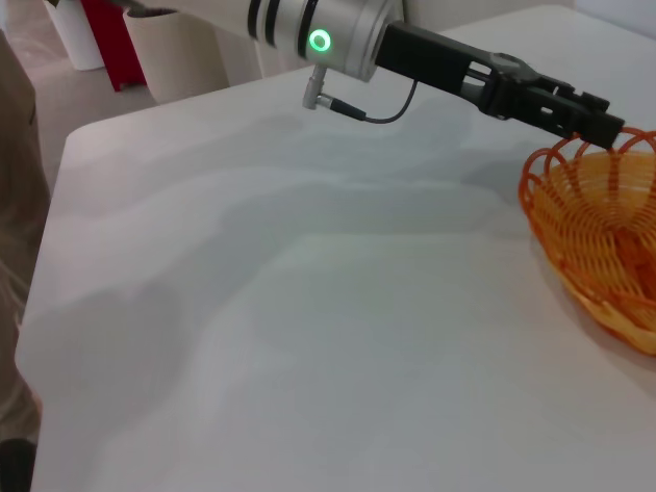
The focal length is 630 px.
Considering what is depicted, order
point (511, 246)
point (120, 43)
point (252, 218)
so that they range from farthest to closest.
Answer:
point (120, 43), point (252, 218), point (511, 246)

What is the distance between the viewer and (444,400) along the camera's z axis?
1.000 feet

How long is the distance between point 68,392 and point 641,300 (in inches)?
11.86

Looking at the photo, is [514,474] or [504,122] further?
[504,122]

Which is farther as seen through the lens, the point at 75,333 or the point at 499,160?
the point at 499,160

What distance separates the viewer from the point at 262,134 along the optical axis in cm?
61.1

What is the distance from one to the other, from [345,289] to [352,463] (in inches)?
4.94

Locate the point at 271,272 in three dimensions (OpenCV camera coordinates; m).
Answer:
(-0.038, 0.017, 0.420)

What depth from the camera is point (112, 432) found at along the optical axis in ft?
1.08

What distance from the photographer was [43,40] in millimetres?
3409

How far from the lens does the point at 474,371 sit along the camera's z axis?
0.32 m

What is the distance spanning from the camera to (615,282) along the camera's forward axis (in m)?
0.35

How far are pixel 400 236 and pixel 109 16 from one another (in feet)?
8.11

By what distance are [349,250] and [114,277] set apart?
169mm

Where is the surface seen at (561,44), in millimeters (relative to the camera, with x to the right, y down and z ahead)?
(243, -210, 660)

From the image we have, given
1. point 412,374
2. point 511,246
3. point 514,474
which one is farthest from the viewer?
point 511,246

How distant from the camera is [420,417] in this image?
299 mm

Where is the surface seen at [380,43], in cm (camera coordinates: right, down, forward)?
(3.0, -11.7, 36.6)

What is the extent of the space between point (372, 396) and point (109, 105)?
8.183 ft

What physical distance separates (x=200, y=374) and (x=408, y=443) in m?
0.13

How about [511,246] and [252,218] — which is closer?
[511,246]

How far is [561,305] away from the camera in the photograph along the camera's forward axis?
13.54 inches

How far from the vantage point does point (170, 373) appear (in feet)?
1.17
